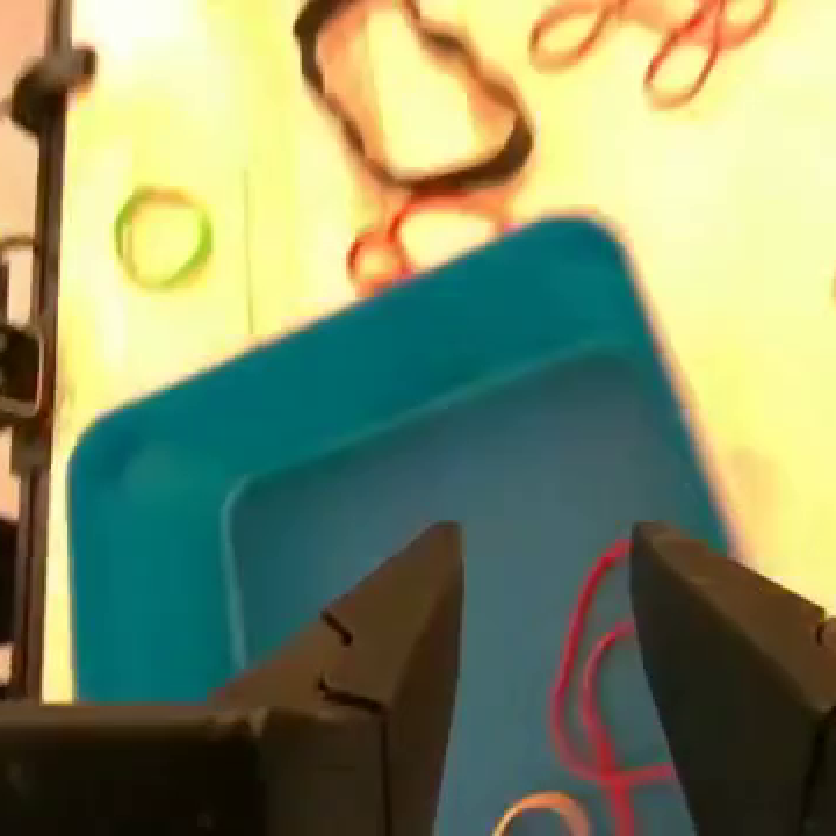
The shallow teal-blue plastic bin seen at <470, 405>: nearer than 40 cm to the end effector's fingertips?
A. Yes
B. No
A
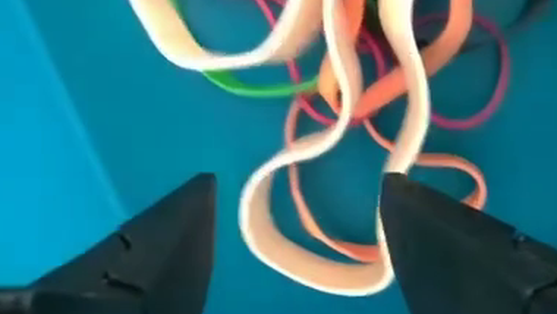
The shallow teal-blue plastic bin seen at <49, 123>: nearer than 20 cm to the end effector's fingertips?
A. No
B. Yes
B
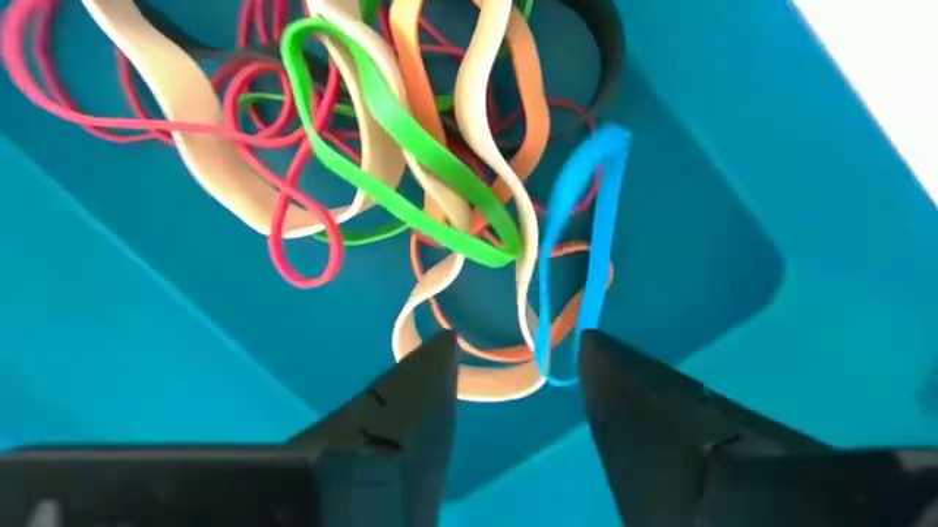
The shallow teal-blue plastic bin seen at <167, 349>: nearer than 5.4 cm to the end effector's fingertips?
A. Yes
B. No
B
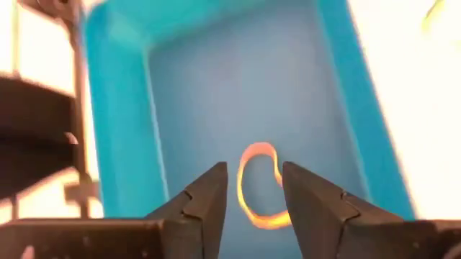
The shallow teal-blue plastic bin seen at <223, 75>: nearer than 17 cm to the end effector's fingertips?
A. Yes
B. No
A
